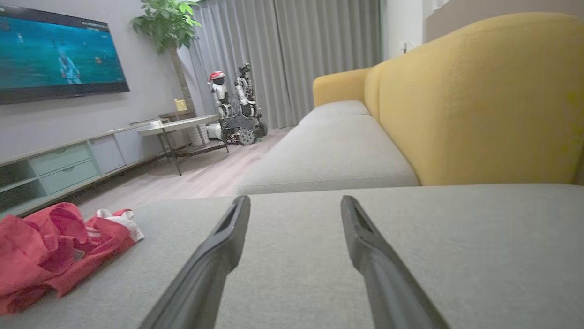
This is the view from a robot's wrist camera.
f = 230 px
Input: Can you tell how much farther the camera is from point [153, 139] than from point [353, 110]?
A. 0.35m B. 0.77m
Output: B
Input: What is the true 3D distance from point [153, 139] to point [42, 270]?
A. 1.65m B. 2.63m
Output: B
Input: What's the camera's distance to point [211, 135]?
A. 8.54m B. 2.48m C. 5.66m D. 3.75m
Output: D
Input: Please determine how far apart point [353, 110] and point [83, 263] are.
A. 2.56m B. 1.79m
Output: B
